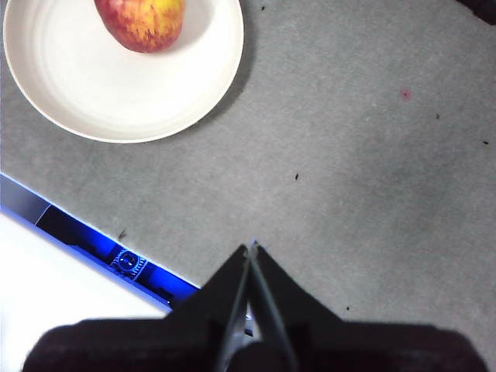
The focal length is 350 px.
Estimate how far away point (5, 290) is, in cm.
29.9
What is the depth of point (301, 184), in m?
0.32
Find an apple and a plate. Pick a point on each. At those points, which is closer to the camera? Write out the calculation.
Apple: pixel (147, 26), depth ≈ 27.7 cm
Plate: pixel (102, 91), depth ≈ 31.6 cm
Comparison: 27.7 < 31.6
Answer: apple
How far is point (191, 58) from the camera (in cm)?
32.6
